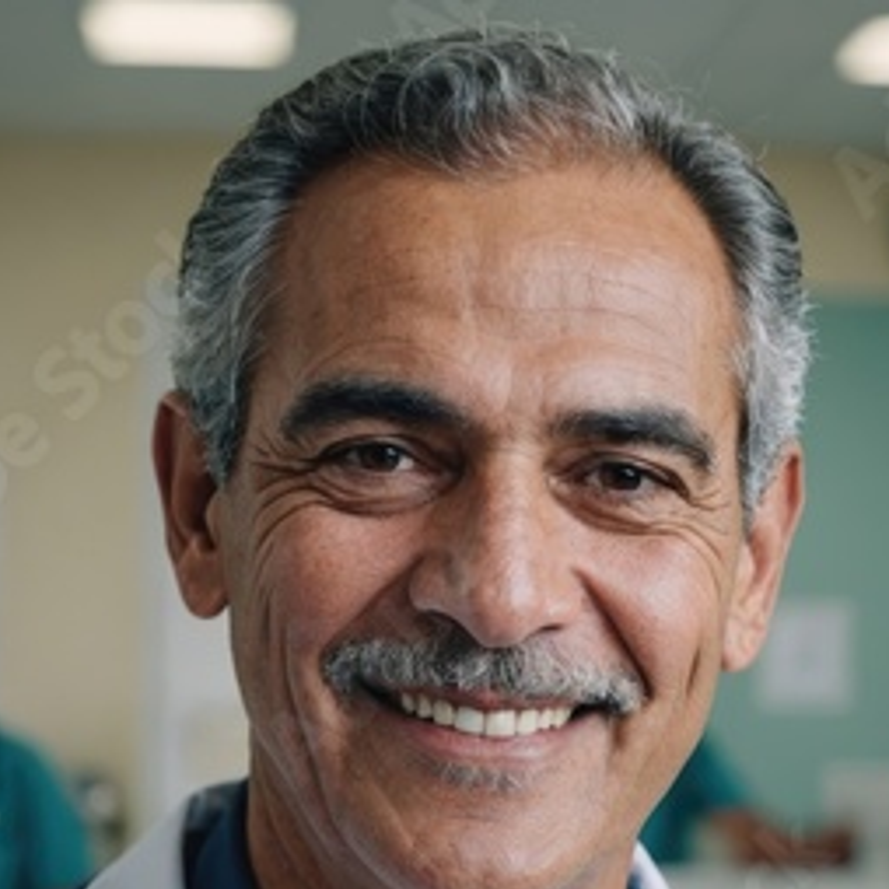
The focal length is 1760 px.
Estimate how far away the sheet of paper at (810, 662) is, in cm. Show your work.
Edges: (803, 596), (803, 714)
Physical size ≈ 31.8 cm
Size in pixels = 714 − 596 = 118 px
Depth = focal length × physical size / size in pixels = 1760 × 31.8 / 118 = 474.3 cm
